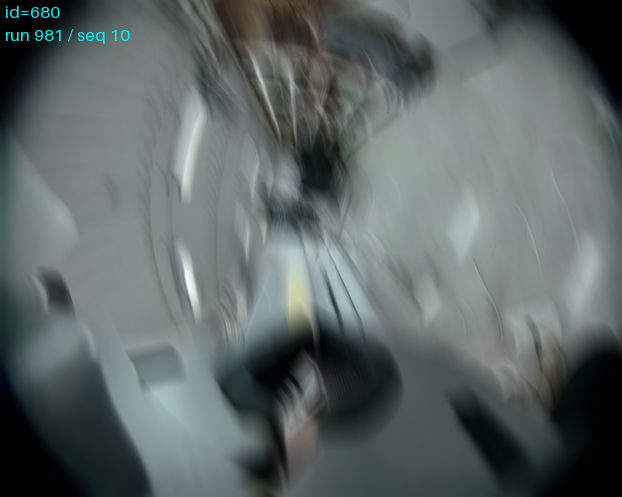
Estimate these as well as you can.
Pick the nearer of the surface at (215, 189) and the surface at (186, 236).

The surface at (186, 236).

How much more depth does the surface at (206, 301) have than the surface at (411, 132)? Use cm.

224 centimetres.

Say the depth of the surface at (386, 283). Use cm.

52 centimetres.

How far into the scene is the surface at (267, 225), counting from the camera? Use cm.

483 centimetres.

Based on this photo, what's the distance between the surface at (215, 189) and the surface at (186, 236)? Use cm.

136 centimetres.

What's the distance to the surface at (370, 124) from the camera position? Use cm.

201 centimetres.

